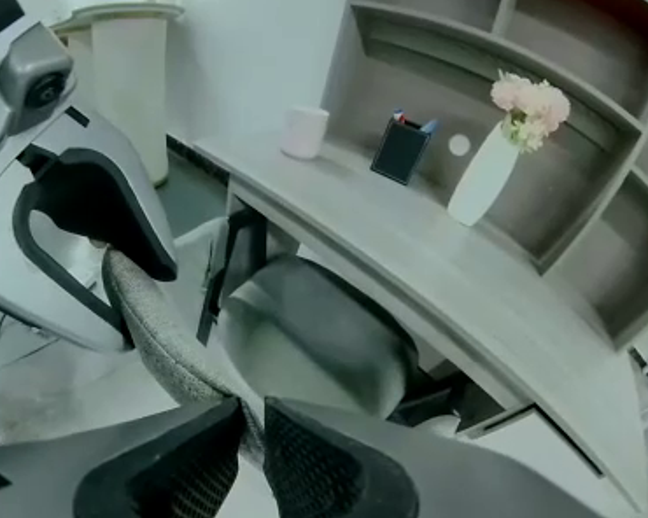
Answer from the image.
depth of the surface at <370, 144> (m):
0.715
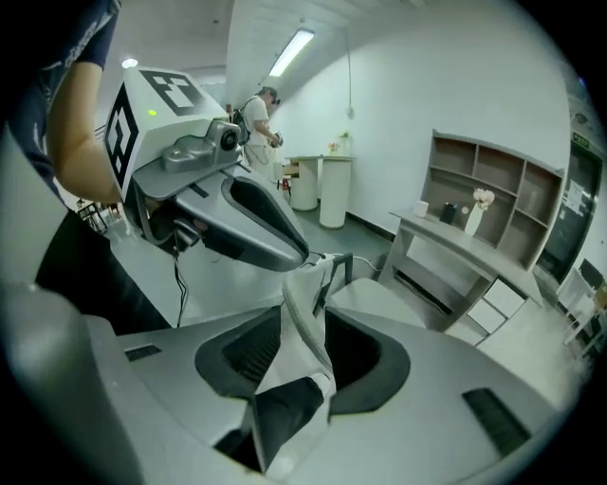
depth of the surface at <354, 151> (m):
1.402
